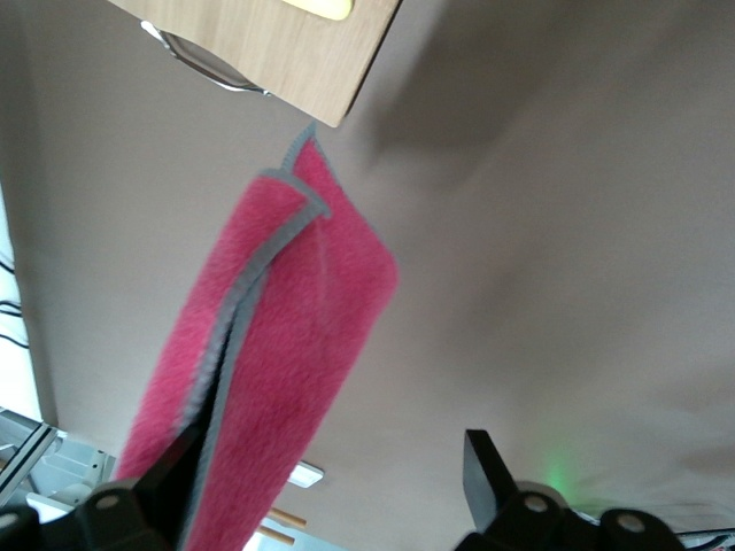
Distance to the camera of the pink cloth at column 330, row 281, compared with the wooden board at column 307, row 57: closer.
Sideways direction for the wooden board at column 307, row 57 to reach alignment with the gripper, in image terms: right.
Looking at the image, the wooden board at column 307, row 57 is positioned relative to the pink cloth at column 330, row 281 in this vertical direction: up.
